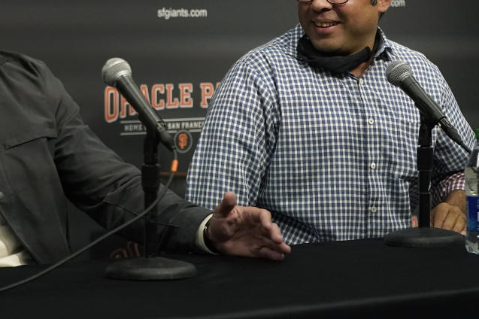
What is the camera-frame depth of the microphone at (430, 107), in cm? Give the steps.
Edges: (387, 65), (471, 150)
Physical size across the line of sight: about 22.0 cm
Size in the image = sqrt((471 - 387)^2 + (150 - 65)^2) = 120 px
Focal length: about 2020 px
Depth = focal length * physical size / size in the image = 2020 * 22.0 / 120 = 370.3 cm
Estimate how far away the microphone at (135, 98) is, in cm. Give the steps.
Edges: (114, 57), (169, 149)
Physical size across the line of sight: about 18.2 cm
Size in the image = sqrt((169 - 114)^2 + (149 - 57)^2) = 107 px
Depth = focal length * physical size / size in the image = 2020 * 18.2 / 107 = 343.6 cm
